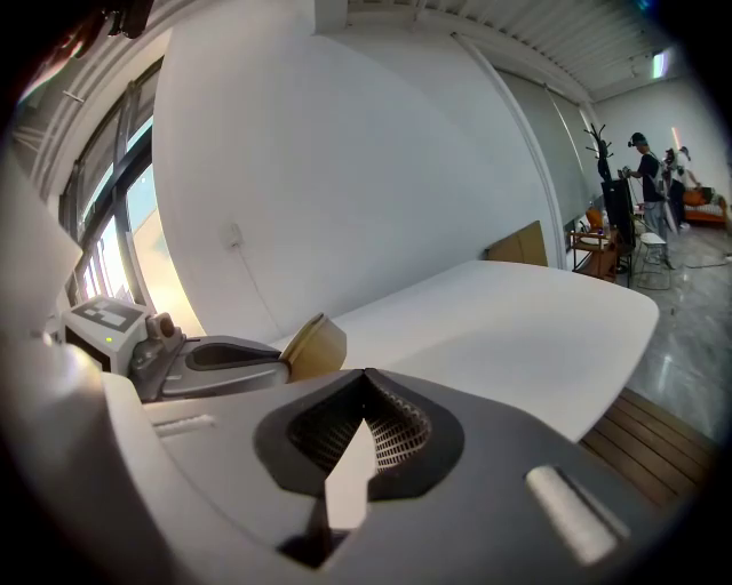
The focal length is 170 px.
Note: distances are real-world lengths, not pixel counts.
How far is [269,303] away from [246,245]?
0.868ft

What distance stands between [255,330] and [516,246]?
1.429 metres

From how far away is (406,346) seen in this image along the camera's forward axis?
0.309 m

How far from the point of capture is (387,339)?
36.1cm

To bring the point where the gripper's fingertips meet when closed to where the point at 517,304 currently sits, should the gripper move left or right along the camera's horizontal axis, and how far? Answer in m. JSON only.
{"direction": "right", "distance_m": 0.283}

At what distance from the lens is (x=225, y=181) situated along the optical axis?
1.808 ft

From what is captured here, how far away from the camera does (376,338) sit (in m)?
0.383

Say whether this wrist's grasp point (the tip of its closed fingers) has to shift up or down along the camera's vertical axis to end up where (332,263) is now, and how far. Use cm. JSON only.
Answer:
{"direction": "up", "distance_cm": 15.7}

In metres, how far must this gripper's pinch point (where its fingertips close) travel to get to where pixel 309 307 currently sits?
0.644

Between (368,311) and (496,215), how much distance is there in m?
0.864

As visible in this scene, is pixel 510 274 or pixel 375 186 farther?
pixel 375 186

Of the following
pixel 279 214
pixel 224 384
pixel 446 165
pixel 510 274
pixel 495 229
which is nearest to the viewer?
pixel 224 384

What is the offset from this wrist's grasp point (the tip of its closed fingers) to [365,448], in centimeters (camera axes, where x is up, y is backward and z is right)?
(-12.8, -4.7, 0.5)

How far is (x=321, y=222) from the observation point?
0.651 meters

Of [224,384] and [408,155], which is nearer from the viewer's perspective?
[224,384]

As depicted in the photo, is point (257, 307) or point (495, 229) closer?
point (257, 307)

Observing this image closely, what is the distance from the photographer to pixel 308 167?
599 millimetres

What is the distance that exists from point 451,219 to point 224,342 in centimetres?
87.8

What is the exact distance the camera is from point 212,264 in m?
0.608

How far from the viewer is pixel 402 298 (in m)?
0.556

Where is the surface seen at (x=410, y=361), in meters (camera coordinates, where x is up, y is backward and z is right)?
(-0.120, -0.267, 0.070)

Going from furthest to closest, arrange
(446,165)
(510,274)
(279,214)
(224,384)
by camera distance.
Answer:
(446,165)
(279,214)
(510,274)
(224,384)

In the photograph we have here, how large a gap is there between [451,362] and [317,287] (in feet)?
1.915

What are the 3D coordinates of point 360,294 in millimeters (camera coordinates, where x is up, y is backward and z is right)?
(-22, -725, -28)

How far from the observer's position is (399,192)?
67.2cm

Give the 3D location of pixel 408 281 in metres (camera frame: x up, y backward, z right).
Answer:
(0.032, -0.744, 0.182)

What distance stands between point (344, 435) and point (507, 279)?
46.0 centimetres
